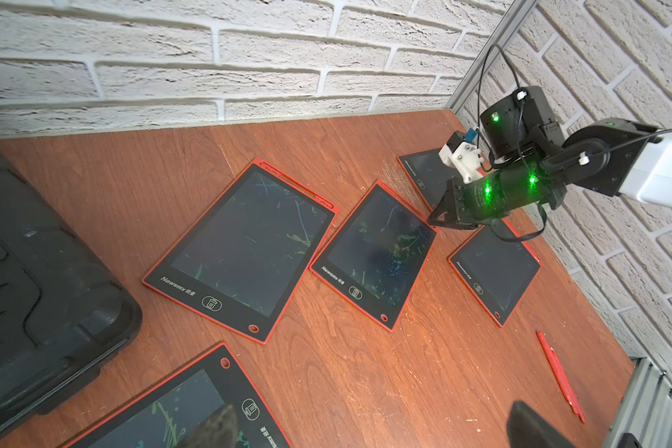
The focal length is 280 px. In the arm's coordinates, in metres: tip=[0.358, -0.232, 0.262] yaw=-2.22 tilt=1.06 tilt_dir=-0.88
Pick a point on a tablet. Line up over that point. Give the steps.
Tablet: at (231, 271)
Going straight down, the gripper lands at: (285, 424)
Error right in the image: about -0.089 m
Error up in the image: about 0.150 m
Image right, in the arm's axes = (cos(yaw), sin(yaw)) = (cos(-2.22), sin(-2.22)) = (-0.605, -0.797)
Image up, in the arm's axes = (-sin(yaw), cos(yaw)) = (0.797, -0.605)
Move = error right * image right + error up * image up = -0.089 * (-0.605, -0.797) + 0.150 * (0.797, -0.605) = (0.173, -0.020) m
Goal = tip + move = (0.358, -0.232) + (0.173, -0.020) = (0.531, -0.252) m
Length of the move = sqrt(0.173^2 + (-0.020)^2) = 0.174 m
Lined up to begin with (within 0.02 m)? 0.174 >= 0.02, so no
